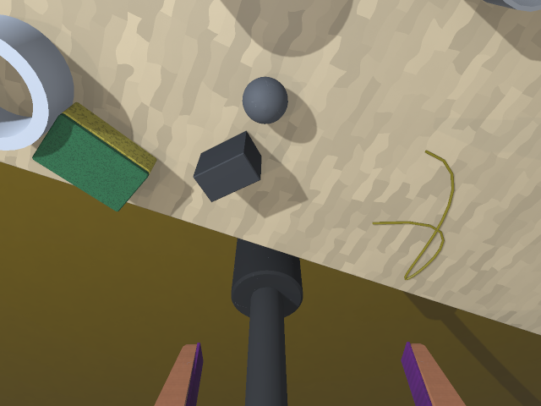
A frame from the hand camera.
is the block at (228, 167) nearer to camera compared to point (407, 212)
yes
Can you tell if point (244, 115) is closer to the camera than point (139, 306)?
yes
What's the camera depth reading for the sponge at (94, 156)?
34.1 cm
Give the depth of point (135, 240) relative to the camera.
123.3 cm
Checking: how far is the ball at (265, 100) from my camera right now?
30.9 cm
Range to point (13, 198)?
114.1 cm
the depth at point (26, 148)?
37.6 cm
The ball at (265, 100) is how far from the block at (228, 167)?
6.6 cm
